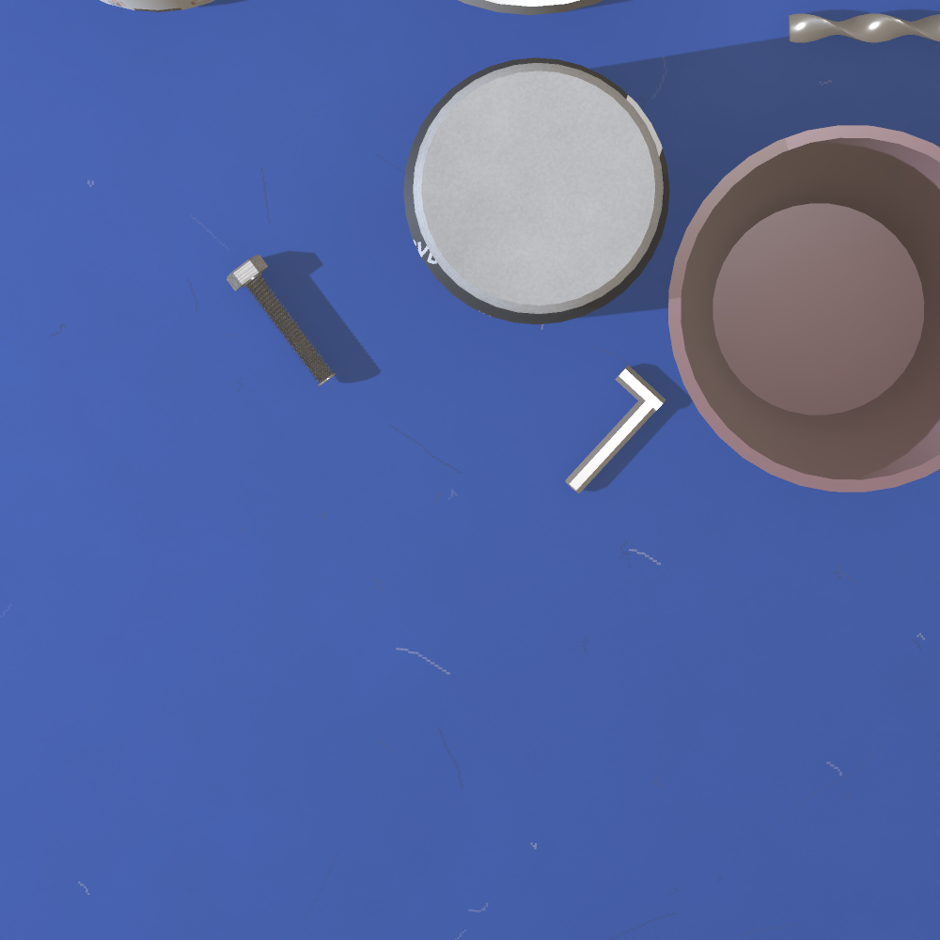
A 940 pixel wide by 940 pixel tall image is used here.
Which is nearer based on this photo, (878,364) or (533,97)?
(533,97)

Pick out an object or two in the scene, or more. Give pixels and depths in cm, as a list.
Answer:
- jar [536, 191]: 77.8 cm
- cup [818, 308]: 87.0 cm

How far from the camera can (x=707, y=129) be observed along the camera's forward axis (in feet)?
2.862

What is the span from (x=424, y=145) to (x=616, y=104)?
0.046 meters

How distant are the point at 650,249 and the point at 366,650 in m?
0.147

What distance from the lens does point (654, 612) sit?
878mm

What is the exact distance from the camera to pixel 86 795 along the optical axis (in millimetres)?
881

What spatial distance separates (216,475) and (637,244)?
0.505 feet

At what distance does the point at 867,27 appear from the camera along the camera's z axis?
2.840 feet

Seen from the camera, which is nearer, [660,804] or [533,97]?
[533,97]

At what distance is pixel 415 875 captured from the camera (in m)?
0.882

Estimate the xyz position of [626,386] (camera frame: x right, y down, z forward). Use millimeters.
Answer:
(41, -22, 872)

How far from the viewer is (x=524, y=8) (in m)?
0.855

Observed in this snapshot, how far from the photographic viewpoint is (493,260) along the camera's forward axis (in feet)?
2.555

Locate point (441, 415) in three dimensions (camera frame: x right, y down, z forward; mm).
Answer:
(-8, -14, 876)

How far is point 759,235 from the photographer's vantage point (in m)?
0.870

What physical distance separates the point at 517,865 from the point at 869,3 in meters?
0.244
